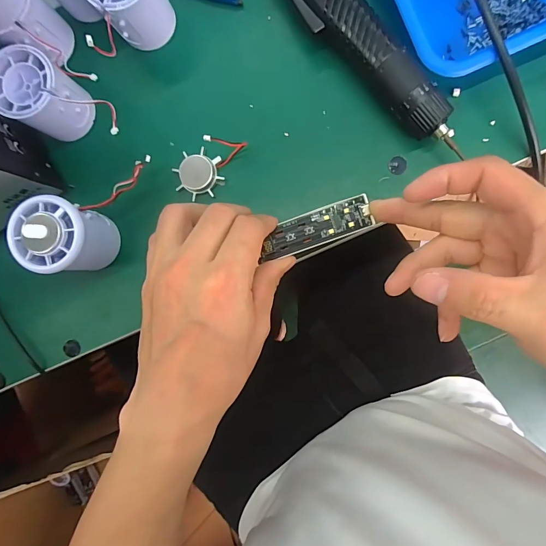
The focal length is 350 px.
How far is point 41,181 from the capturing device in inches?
11.67

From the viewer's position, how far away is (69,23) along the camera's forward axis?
32.9cm

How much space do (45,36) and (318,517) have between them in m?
0.451

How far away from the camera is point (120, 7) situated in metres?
0.270

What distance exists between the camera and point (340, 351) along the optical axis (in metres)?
0.430

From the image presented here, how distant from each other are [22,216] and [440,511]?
0.361 m

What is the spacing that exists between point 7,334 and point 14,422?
719mm

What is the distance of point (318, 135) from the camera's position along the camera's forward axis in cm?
29.7

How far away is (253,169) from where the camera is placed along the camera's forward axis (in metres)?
0.308

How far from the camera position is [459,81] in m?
0.274

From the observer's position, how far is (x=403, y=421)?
348mm

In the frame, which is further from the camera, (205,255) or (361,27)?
(361,27)

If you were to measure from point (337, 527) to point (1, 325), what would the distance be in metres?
0.332

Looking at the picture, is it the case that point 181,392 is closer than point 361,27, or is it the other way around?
point 181,392

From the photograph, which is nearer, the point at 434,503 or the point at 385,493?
the point at 434,503

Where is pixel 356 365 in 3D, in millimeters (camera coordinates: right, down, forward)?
(107, 116, 425)

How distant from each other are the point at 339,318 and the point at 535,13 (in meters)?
0.345

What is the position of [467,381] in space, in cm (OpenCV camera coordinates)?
(26.0, 14.4, 43.6)

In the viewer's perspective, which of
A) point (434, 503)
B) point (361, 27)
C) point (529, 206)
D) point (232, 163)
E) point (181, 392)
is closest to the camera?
point (529, 206)

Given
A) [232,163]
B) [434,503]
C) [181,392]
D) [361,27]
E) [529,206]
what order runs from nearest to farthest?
[529,206]
[181,392]
[434,503]
[361,27]
[232,163]

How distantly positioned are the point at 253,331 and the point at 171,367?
0.051 meters

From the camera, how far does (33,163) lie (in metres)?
0.297

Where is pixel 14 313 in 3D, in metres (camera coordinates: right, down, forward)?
(-0.226, 0.036, 0.328)
